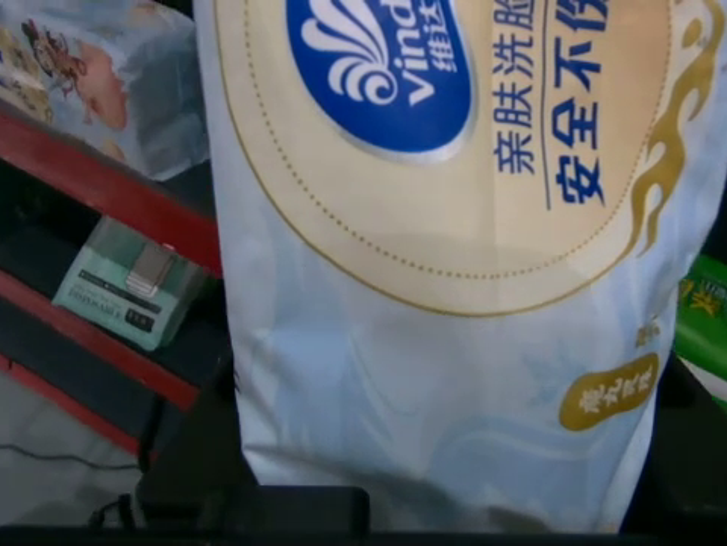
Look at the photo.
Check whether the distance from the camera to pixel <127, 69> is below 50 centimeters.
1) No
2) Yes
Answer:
2
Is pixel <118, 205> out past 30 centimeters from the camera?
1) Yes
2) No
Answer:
1
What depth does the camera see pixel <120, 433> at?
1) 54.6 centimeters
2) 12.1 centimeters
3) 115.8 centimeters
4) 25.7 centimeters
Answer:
3
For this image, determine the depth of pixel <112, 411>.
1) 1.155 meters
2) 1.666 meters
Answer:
1
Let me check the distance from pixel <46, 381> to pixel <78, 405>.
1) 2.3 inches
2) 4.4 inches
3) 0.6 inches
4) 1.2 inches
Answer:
2
